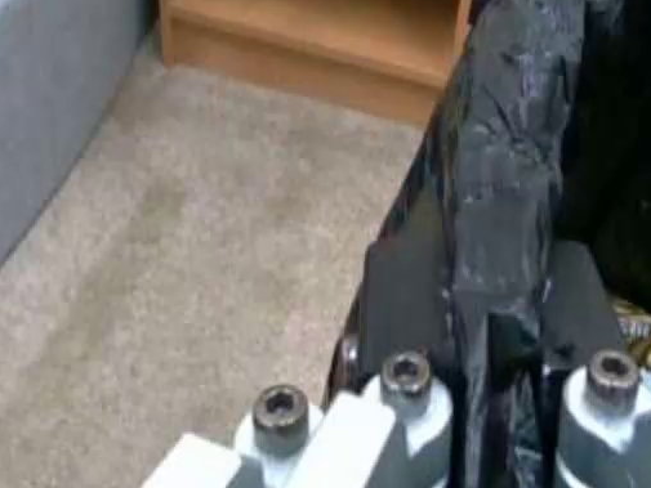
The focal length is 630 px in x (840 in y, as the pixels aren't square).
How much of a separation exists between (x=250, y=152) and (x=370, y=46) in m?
0.19

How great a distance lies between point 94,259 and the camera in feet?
2.10

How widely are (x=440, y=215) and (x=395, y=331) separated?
0.087 ft

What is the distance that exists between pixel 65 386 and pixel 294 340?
18.9 cm

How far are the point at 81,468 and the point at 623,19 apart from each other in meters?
0.46

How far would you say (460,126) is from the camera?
0.12 metres

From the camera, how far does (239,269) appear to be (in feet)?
2.11

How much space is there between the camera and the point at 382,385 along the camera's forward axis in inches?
3.51

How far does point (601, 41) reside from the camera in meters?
0.15

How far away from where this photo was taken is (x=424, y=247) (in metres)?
0.11

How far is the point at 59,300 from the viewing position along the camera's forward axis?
1.980 ft

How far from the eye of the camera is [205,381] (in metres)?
0.56

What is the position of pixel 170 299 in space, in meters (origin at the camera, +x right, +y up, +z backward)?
(-0.141, -0.038, -0.612)

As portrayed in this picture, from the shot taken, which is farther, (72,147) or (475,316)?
(72,147)

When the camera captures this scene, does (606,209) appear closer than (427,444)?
No

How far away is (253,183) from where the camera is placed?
2.404 ft

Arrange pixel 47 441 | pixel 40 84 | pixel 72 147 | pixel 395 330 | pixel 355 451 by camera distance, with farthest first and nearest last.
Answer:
pixel 72 147, pixel 40 84, pixel 47 441, pixel 395 330, pixel 355 451

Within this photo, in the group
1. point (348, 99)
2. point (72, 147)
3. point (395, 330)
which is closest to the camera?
point (395, 330)

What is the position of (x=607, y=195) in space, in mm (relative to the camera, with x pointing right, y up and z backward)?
(93, 12, -197)

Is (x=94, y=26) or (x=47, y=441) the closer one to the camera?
(x=47, y=441)

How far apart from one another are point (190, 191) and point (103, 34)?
178 millimetres

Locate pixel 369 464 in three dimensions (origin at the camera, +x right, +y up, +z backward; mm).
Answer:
(6, -20, -75)

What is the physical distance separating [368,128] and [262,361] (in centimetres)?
33.9
